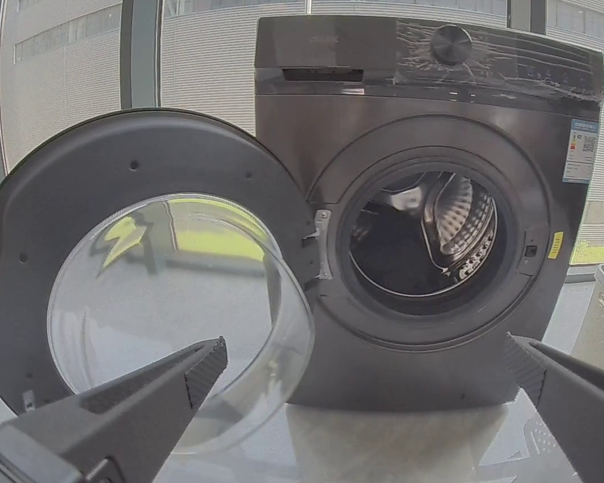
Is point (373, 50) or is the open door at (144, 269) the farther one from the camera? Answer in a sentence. Point (373, 50) is deeper.
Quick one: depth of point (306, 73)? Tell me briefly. Roughly 38.7 cm from the viewpoint.
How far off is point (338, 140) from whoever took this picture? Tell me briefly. Approximately 42.2 cm.
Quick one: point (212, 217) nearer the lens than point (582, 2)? Yep
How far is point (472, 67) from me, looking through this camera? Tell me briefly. Roughly 32.2 cm.
